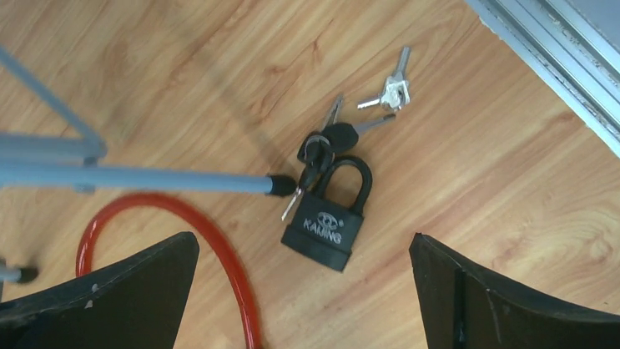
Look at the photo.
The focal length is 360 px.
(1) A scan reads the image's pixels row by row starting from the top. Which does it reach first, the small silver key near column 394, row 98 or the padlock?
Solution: the small silver key
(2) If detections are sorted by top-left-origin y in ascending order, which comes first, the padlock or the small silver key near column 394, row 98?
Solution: the small silver key
